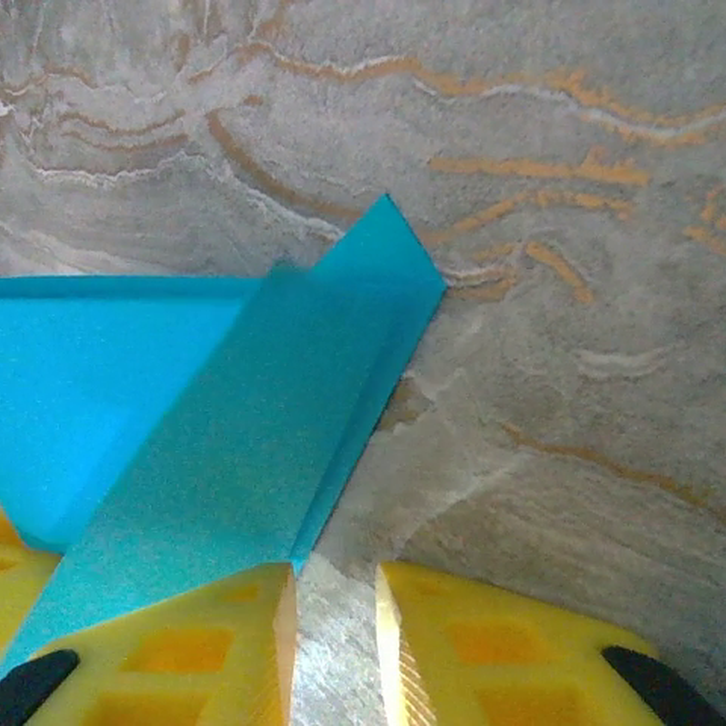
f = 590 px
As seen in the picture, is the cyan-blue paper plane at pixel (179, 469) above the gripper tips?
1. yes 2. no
1

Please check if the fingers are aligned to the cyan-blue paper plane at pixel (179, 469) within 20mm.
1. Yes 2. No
2

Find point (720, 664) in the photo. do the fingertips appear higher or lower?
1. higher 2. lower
1

